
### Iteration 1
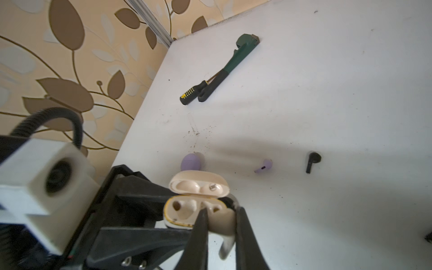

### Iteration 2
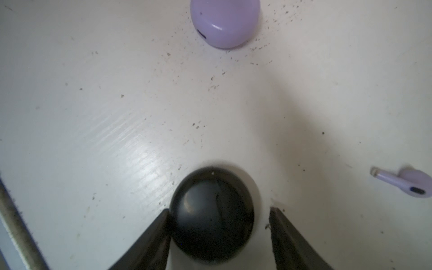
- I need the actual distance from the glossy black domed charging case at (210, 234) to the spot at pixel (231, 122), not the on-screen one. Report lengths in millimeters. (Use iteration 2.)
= 65
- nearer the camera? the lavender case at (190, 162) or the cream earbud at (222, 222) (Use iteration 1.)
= cream earbud
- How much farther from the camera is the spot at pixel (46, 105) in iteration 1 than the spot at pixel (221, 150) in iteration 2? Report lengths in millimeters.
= 338
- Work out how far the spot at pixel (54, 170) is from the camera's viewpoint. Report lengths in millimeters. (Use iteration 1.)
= 89
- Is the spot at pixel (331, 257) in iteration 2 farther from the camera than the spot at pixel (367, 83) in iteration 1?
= no
